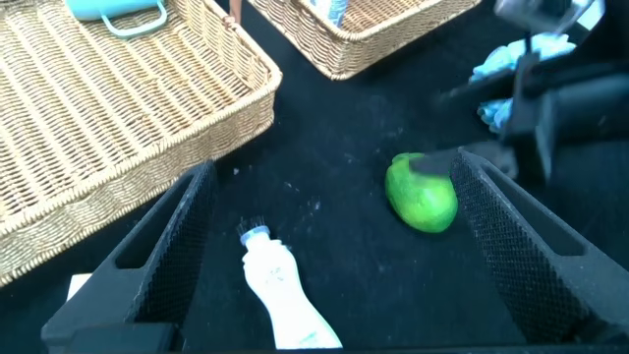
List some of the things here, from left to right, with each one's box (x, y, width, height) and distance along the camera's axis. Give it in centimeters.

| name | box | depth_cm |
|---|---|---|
| wicker basket | [0, 0, 281, 286] | 31.4 |
| white plastic bottle | [241, 225, 101, 124] | 25.6 |
| wicker basket | [250, 0, 231, 80] | 37.2 |
| green fruit | [385, 153, 73, 80] | 29.2 |
| light blue scrunchie | [470, 33, 106, 100] | 38.7 |

